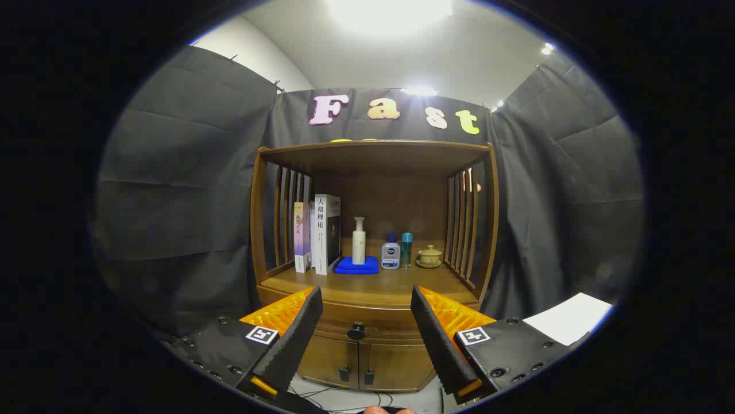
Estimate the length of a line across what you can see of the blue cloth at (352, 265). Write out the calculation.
Real size: about 12.7 cm
Opposite edges: (337, 265), (378, 265)
Apparent size = 378 - 337 = 41 px
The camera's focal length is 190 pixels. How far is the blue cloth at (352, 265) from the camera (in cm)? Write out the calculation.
Depth = focal length * real size / apparent size = 190 * 12.7 / 41 = 58.9 cm
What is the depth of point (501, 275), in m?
0.861
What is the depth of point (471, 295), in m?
0.364
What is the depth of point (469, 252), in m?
0.456
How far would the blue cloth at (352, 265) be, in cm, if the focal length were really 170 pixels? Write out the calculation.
Depth = focal length * real size / apparent size = 170 * 12.7 / 41 = 52.7 cm
